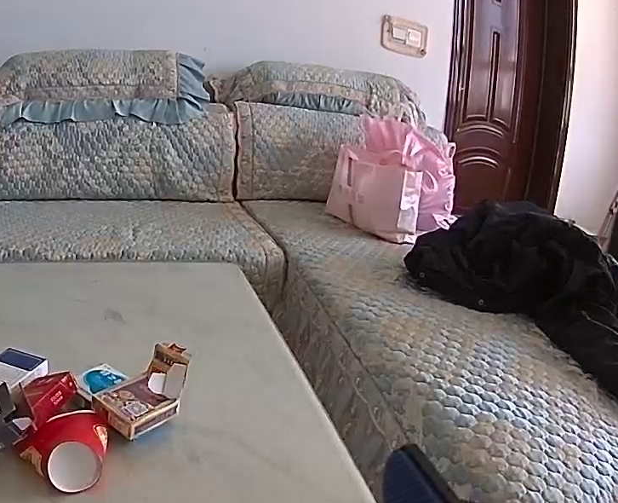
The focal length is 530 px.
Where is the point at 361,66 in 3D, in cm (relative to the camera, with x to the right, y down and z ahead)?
(26.9, -83.4, 229.4)

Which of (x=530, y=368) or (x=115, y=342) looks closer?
(x=115, y=342)

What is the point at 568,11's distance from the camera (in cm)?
268.6

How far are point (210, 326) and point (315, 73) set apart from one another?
5.034ft

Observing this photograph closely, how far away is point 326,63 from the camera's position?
7.288 feet

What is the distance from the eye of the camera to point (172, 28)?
6.346ft

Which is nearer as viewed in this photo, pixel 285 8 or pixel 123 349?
pixel 123 349

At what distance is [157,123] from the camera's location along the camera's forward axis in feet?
5.542

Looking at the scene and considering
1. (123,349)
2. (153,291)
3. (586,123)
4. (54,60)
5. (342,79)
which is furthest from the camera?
(586,123)

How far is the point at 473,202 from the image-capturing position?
119.77 inches

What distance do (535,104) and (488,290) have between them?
2.365 metres

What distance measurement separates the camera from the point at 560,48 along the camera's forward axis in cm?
278.8

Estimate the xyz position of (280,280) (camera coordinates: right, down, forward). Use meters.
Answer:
(-0.073, 0.075, 1.339)

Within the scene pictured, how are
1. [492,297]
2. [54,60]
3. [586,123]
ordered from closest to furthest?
[492,297] → [54,60] → [586,123]

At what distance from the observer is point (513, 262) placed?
3.762ft

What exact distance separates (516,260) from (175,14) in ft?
5.186

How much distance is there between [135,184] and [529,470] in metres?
1.437

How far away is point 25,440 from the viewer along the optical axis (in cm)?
41.4

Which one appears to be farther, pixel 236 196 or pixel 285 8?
pixel 285 8

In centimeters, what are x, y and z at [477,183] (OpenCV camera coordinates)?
(102.4, -41.2, 301.8)

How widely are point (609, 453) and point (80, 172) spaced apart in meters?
1.614

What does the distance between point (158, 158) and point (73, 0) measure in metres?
0.802

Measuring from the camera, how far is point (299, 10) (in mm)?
2112
